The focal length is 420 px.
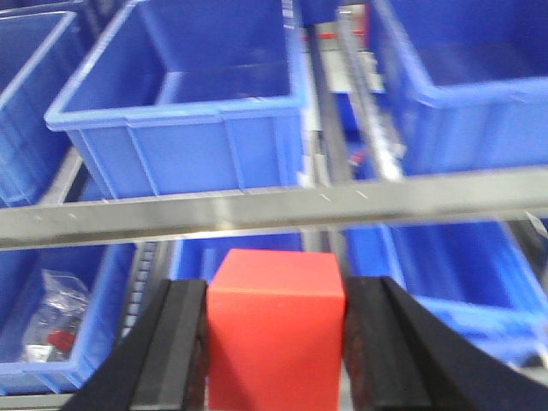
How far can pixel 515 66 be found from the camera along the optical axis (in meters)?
0.89

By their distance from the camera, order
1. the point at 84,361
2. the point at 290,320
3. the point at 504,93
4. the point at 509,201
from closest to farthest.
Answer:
1. the point at 290,320
2. the point at 504,93
3. the point at 509,201
4. the point at 84,361

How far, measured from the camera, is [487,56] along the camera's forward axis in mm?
937

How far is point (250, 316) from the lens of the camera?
0.338 ft

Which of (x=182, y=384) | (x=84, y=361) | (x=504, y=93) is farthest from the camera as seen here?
(x=84, y=361)

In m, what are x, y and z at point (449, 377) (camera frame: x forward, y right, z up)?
(0.069, 0.028, -0.030)

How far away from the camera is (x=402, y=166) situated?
0.70 m

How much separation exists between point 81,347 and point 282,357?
918 mm

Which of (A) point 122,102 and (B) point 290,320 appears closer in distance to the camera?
(B) point 290,320

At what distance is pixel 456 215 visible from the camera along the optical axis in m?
0.69

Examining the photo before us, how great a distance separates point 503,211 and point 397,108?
0.24 metres

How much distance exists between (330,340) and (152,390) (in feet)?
0.15

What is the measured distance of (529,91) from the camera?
54.4cm

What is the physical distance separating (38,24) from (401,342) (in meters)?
1.05

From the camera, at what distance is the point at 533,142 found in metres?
0.60

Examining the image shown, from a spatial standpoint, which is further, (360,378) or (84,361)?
(84,361)

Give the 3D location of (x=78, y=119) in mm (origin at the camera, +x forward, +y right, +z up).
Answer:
(591, -272, 100)

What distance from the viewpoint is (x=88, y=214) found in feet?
2.25

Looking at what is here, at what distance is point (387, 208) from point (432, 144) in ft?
0.40

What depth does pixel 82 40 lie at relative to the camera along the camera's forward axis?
0.90 metres

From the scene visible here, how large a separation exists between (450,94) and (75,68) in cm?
69.6

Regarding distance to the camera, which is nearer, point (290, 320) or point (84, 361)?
point (290, 320)

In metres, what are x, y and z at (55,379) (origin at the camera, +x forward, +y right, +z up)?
(0.896, -0.461, -0.396)
